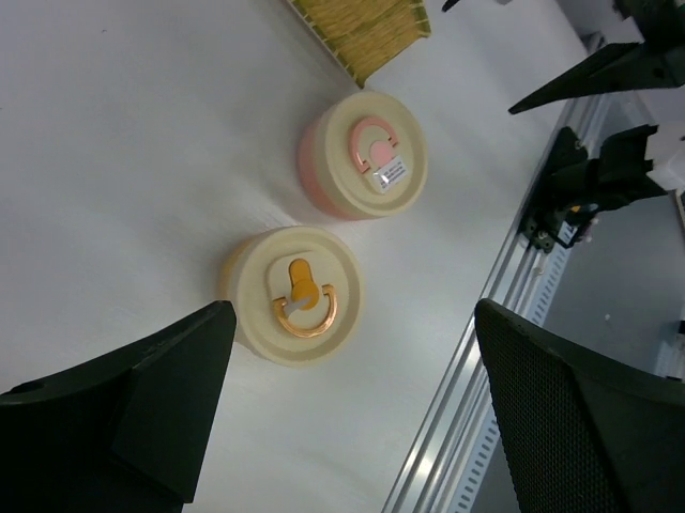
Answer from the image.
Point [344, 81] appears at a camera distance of 0.441 m.
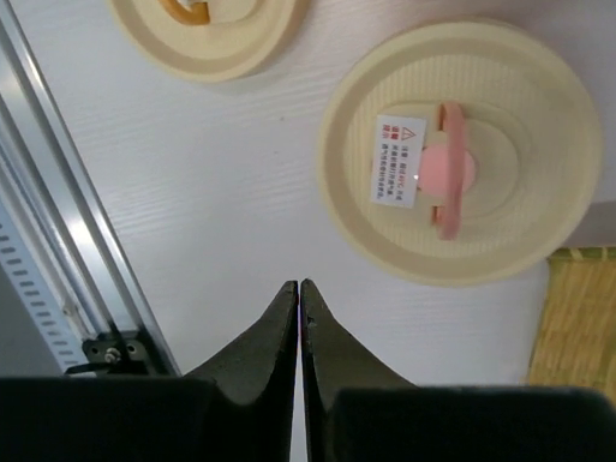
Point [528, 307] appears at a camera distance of 0.284 m.
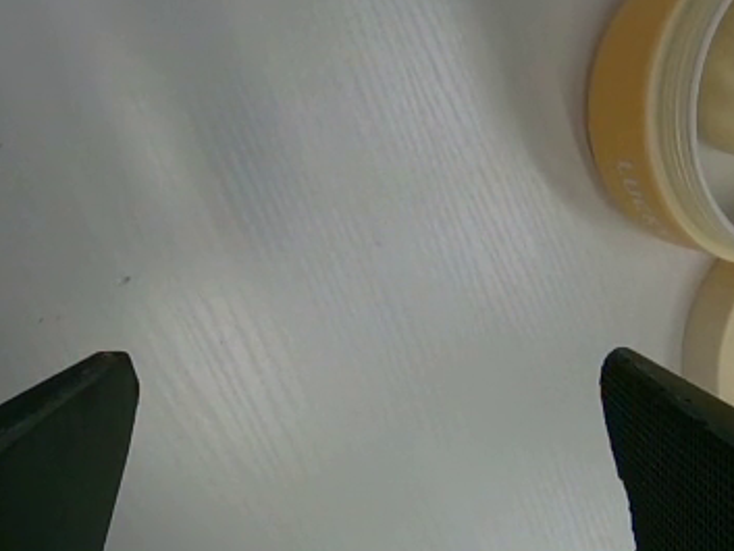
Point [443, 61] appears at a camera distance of 0.282 m.
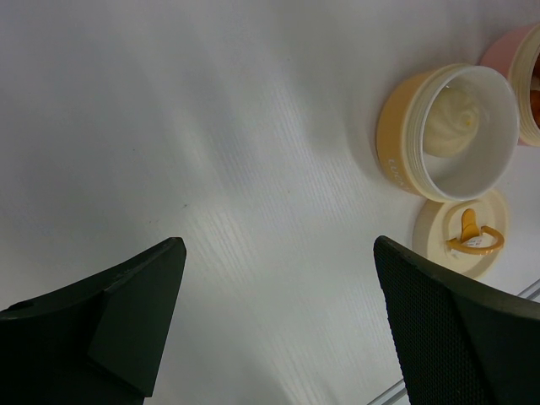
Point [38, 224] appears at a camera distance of 0.223 m.
